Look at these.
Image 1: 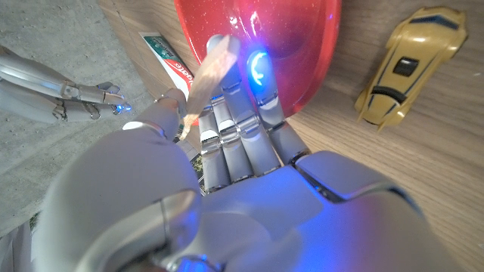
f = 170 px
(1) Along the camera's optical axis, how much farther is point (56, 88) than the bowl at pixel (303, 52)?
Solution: 67 millimeters
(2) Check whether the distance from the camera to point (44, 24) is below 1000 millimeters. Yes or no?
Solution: yes
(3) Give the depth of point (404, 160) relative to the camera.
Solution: 147 millimeters
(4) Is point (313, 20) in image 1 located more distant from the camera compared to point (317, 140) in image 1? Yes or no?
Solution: no
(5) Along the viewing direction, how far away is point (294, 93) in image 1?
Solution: 134 millimeters
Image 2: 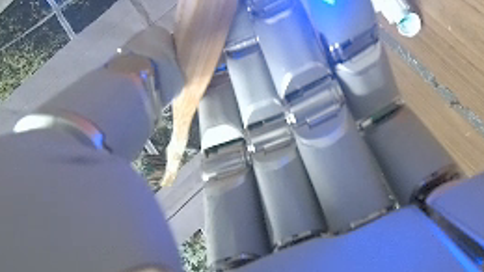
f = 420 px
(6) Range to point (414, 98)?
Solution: 424 millimeters
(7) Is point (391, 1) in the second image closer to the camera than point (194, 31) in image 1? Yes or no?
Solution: no
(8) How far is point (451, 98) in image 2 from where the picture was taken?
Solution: 357 millimeters
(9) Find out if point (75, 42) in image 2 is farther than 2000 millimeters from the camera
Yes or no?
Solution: no
